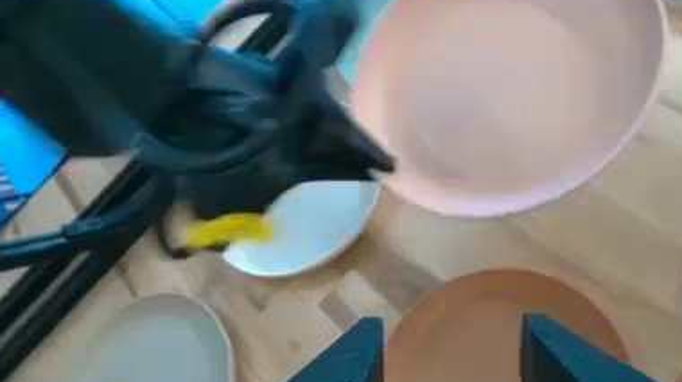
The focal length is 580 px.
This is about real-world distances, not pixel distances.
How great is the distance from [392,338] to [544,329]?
0.37 meters

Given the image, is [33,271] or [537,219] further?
[33,271]

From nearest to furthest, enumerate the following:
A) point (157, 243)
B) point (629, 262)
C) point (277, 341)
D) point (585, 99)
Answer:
point (585, 99)
point (629, 262)
point (277, 341)
point (157, 243)

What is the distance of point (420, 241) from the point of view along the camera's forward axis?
1.616 feet

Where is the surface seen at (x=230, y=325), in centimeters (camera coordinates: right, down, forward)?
(-10.1, 12.5, 54.0)

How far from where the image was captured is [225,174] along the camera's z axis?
296 millimetres

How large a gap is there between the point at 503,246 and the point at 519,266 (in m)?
0.02

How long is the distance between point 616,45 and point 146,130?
0.845 ft

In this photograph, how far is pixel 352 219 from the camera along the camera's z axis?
0.53 metres

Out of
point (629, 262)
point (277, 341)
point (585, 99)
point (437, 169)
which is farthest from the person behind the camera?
point (277, 341)

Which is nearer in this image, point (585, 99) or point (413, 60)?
point (585, 99)

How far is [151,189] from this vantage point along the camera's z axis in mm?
641

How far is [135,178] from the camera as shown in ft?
2.18

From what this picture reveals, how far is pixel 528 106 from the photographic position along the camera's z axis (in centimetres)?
35.2

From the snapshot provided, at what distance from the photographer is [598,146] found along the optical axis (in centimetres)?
30.8

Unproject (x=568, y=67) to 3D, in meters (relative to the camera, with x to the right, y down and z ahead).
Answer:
(0.137, -0.075, 0.347)

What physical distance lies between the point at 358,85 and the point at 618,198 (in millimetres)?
220

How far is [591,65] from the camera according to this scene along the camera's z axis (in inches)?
13.28

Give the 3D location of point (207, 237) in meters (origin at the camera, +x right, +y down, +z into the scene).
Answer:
(-0.082, 0.030, 0.369)

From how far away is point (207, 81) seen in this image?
12.07 inches

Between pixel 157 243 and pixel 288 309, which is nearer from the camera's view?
pixel 288 309

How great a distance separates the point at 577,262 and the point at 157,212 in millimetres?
435

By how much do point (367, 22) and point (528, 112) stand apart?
311 mm
